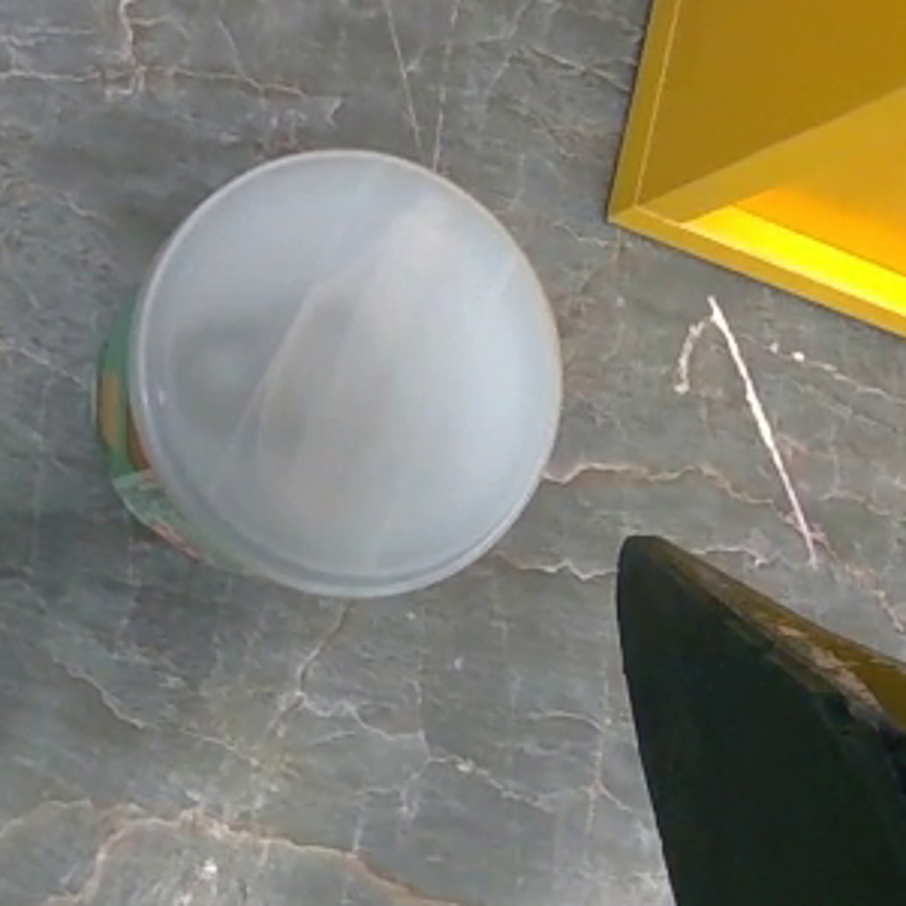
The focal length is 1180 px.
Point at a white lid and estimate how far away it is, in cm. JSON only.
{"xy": [341, 338], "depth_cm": 17.5}
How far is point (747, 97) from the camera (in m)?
0.231
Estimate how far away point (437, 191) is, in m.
0.181
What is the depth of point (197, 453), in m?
0.170
